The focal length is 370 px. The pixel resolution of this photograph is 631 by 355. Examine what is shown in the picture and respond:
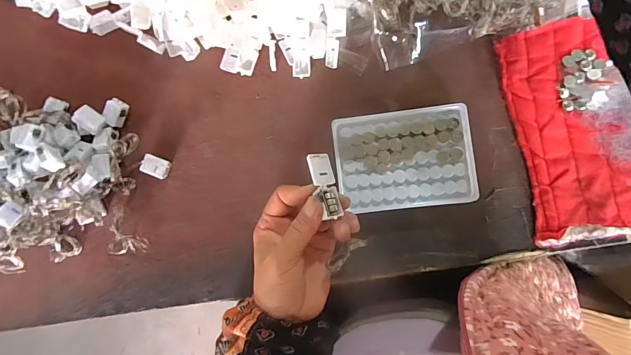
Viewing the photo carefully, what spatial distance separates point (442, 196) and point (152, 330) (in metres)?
1.09

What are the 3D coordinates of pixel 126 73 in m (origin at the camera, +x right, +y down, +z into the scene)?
(-0.216, -0.119, 0.420)

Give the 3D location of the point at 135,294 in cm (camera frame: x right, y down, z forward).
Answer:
(-19.4, 12.5, 39.5)

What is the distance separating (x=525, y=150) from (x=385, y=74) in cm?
15.8

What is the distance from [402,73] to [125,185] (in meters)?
0.32

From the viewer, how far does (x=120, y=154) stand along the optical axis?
0.38m

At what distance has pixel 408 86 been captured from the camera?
14.99 inches

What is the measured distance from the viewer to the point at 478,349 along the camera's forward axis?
21.6cm

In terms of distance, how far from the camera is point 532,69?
363 millimetres

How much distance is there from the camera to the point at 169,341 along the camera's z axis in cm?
115.3

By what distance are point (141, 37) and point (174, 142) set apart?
118mm

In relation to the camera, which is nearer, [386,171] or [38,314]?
[386,171]

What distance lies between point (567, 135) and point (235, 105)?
1.107 ft

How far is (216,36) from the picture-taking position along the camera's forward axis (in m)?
0.39

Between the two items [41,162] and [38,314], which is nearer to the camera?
[41,162]

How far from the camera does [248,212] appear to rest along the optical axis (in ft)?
1.28

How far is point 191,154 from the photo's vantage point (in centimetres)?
39.9

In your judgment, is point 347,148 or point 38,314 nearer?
point 347,148

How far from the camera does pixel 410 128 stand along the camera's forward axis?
355mm

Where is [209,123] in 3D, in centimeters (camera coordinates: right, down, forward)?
(-11.5, -5.8, 39.9)

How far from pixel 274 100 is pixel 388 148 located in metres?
0.13
